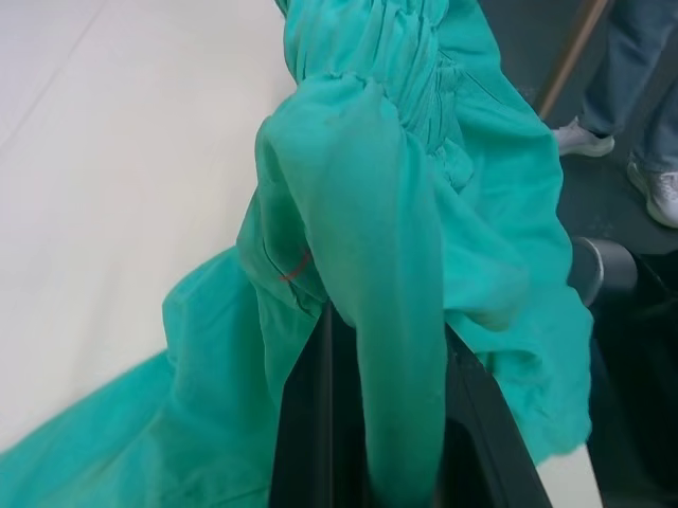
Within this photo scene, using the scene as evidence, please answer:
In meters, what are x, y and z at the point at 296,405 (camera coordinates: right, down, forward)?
(-0.007, 0.023, 0.064)

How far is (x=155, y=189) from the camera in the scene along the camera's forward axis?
10.97 inches

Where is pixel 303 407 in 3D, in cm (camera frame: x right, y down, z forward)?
(-0.5, 2.3, 6.3)

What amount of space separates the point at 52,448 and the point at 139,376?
44 millimetres

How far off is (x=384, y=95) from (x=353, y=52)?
0.065 ft

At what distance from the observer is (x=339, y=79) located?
0.275 ft

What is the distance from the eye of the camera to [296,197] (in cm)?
6.9

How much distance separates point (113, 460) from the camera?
0.540ft

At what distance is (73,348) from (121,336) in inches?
0.96

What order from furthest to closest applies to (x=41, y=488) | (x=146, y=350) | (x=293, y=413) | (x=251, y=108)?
(x=251, y=108)
(x=146, y=350)
(x=41, y=488)
(x=293, y=413)

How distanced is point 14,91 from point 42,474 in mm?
305

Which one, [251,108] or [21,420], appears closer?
[21,420]

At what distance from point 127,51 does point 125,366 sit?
28.8 cm

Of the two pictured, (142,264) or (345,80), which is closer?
(345,80)

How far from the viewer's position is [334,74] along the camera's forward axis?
8.8 centimetres

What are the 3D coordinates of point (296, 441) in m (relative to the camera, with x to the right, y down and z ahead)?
(-0.006, 0.027, 0.060)

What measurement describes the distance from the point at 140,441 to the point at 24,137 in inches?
10.44

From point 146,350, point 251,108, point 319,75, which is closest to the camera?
point 319,75

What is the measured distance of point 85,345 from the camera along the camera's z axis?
22.0cm

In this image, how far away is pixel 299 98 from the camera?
79mm

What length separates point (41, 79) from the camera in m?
0.337

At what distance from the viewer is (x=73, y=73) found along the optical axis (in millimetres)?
342
